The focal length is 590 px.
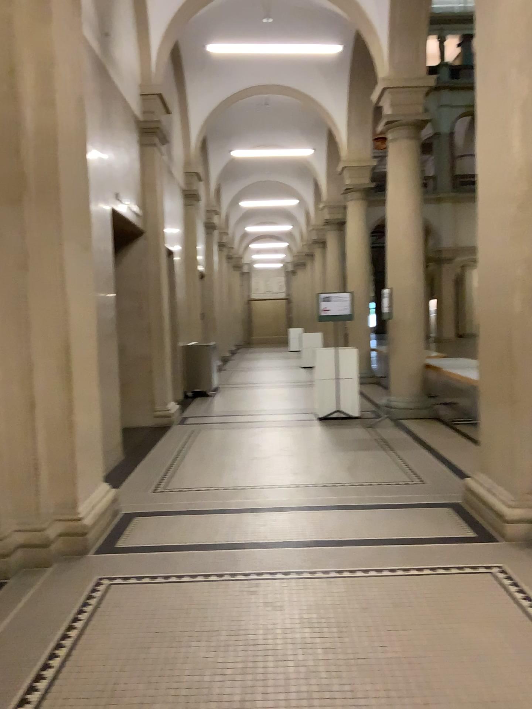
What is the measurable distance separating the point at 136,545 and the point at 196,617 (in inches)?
42.5

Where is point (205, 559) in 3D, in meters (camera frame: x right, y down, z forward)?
(-0.38, 1.28, 3.64)

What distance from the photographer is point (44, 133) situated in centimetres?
377

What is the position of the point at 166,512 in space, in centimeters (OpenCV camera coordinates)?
(-77, 122, 452)

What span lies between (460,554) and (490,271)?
1.85 meters

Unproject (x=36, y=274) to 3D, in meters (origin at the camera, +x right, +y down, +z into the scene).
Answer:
(-1.46, -0.50, 3.74)

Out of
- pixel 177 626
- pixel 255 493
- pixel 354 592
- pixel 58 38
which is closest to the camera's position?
pixel 177 626

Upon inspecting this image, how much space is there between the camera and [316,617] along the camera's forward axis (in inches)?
114

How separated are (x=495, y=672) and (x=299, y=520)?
1.94 metres

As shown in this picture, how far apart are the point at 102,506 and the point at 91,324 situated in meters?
1.34

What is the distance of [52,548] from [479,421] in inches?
121

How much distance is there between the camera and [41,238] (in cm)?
378

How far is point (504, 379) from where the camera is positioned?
398cm

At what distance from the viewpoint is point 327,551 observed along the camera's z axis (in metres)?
3.69

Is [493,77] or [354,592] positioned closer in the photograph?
[354,592]

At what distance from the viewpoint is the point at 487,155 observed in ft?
12.7

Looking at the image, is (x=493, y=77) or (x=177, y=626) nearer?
(x=177, y=626)

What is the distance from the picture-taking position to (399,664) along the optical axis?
251 centimetres

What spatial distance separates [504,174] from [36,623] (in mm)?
3774

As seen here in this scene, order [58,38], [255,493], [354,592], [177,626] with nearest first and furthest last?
[177,626] < [354,592] < [58,38] < [255,493]

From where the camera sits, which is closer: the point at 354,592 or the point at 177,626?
the point at 177,626

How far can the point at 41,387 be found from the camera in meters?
3.76

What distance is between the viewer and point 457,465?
4.84 metres
